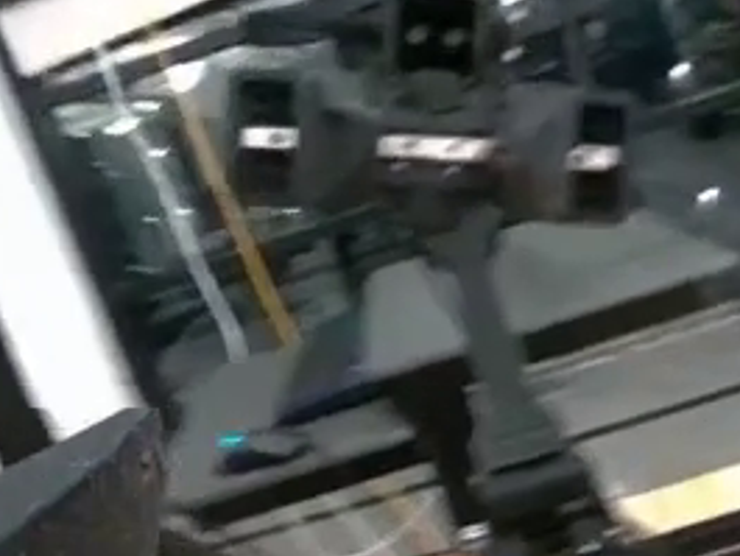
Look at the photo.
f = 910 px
Tell me how far into the scene pixel (266, 291) sits, measured from the camera. Measure in meters. -> 3.79m
Say whether pixel (82, 392) is located less than 2m from the camera that shot this. -> no
Looking at this photo, what's the depth of pixel (87, 171) in meters? -> 3.77m
Which is nearest the camera out of pixel (104, 194) and pixel (425, 364)? -> pixel (425, 364)
